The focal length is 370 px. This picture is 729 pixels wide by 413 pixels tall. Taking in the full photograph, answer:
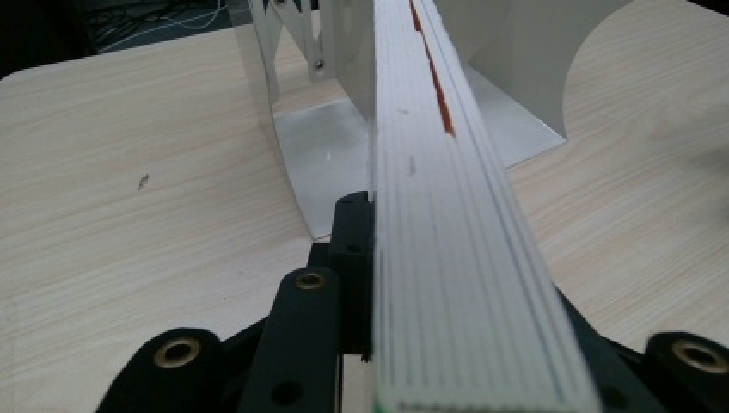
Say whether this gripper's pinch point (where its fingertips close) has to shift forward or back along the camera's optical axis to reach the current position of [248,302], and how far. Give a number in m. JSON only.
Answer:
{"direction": "forward", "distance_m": 0.104}

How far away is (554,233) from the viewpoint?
251 millimetres

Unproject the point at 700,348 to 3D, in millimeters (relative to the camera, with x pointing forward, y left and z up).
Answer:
(68, -61, -26)

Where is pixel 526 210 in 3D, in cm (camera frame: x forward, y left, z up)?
(26.3, -11.4, -0.3)

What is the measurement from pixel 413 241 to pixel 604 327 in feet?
0.65

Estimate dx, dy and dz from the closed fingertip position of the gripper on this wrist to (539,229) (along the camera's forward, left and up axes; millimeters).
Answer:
(139, -109, -8)

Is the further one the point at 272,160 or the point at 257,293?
the point at 272,160

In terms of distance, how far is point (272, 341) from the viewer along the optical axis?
0.07 meters

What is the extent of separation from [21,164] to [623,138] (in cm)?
48.7

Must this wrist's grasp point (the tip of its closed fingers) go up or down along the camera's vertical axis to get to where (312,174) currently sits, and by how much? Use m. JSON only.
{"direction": "up", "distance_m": 0.032}

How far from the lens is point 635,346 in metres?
0.20

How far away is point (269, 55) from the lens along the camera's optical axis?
0.29 meters

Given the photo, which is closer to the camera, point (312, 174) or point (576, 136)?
point (312, 174)

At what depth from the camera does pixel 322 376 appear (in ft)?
0.20

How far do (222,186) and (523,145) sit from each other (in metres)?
0.24

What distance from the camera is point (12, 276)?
22.6cm

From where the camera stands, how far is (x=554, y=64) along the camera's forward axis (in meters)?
0.30

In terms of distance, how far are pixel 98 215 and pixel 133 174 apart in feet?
0.13

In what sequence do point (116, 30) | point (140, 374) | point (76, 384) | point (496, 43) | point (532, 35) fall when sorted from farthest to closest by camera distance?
point (116, 30), point (496, 43), point (532, 35), point (76, 384), point (140, 374)

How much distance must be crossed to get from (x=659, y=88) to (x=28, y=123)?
0.58 meters

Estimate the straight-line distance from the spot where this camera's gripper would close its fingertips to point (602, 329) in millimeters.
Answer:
168

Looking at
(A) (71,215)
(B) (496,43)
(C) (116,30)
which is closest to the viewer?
(A) (71,215)

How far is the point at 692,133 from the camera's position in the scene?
32.0 centimetres

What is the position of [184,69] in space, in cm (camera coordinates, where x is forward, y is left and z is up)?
(37.6, 18.2, 13.9)

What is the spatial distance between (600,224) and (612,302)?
60 millimetres

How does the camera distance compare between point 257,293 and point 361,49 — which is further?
point 361,49

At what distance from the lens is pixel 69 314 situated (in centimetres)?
21.1
